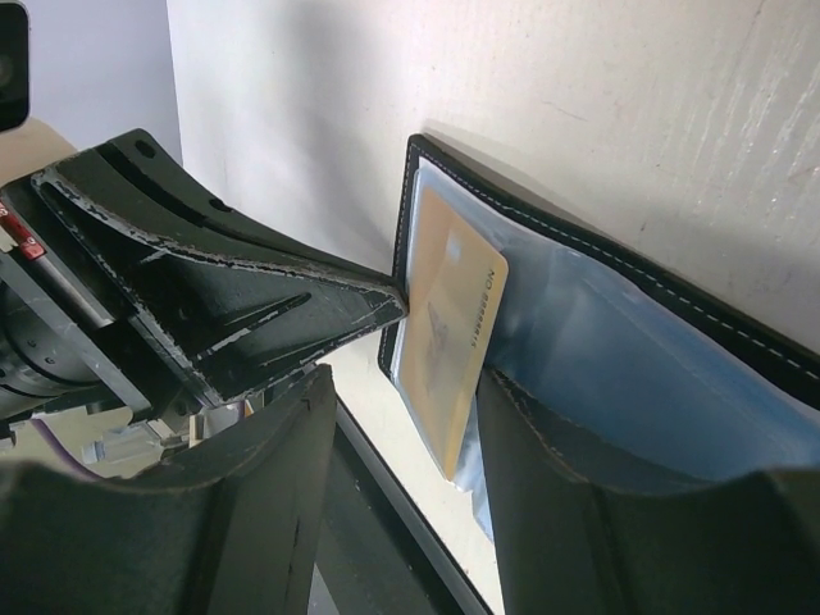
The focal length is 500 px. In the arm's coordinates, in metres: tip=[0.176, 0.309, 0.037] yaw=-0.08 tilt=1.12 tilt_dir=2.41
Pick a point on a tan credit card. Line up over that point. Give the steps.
Tan credit card: at (456, 269)
Spot straight below the gripper: (448, 362)
Gap right in the image ≈ 0.002 m
Gap up in the image ≈ 0.029 m
Image right, in the arm's axes = (cos(yaw), sin(yaw)) = (cos(-0.08), sin(-0.08)) = (0.997, -0.080)
Image up, in the arm's axes = (-sin(yaw), cos(yaw)) = (0.080, 0.997)
Move = gap right * image right + gap up * image up = 0.002 * (0.997, -0.080) + 0.029 * (0.080, 0.997) = (0.004, 0.029) m
New position = tip + move = (0.176, 0.309) + (0.004, 0.029) = (0.180, 0.338) m
Length of the move = sqrt(0.004^2 + 0.029^2) = 0.029 m
Already lined up (within 0.02 m)? 0.029 >= 0.02, so no
